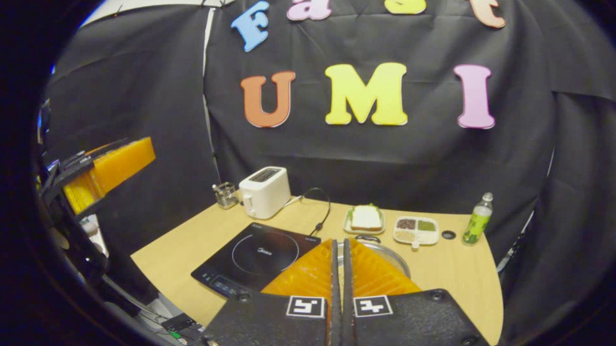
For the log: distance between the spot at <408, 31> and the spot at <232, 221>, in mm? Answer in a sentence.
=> A straight line from the spot at <408, 31> to the spot at <232, 221> would be 1144 mm long.
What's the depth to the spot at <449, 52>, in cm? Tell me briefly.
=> The spot at <449, 52> sits 54.2 cm from the camera.
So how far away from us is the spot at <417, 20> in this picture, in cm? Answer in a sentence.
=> Relative to the camera, the spot at <417, 20> sits at a depth of 54.0 cm.
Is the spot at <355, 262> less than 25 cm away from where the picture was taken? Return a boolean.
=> true
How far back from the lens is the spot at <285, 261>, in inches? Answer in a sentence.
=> Along the camera's viewing axis, the spot at <285, 261> is 20.1 in out.
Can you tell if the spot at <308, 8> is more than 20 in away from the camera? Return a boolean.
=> true
